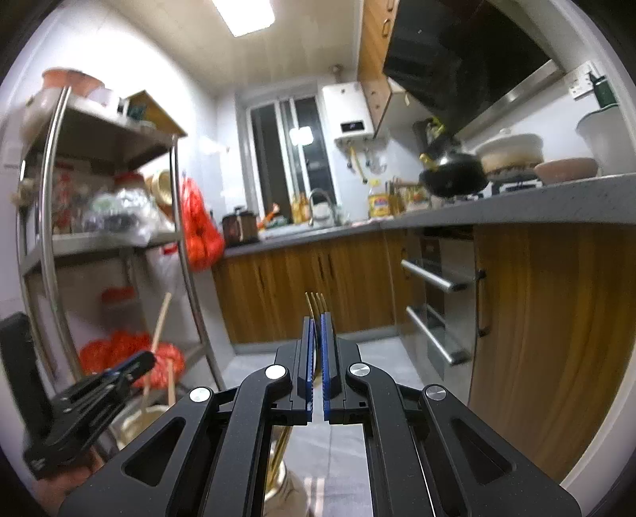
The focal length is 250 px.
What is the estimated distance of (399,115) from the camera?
4.800ft

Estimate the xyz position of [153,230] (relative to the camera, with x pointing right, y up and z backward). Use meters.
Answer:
(-0.489, 0.094, -0.599)

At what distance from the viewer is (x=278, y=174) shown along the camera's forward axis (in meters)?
2.206

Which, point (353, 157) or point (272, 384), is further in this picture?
point (353, 157)

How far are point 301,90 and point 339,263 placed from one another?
184.4cm

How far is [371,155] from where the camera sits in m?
1.949

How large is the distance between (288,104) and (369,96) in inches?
36.07

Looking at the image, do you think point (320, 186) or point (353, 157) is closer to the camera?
point (353, 157)

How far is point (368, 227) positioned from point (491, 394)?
122.2 centimetres

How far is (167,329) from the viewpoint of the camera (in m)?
1.039

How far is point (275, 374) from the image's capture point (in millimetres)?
78

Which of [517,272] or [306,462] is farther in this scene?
[306,462]

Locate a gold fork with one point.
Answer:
(318, 303)

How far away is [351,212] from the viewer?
203.7 centimetres

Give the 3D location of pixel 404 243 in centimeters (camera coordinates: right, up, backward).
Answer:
(39.4, 9.1, -108.9)

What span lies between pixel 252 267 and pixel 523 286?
1525 mm

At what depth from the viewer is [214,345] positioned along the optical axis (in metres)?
1.496

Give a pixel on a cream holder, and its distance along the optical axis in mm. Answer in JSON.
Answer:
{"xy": [136, 422], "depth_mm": 158}

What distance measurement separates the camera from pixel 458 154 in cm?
84.0
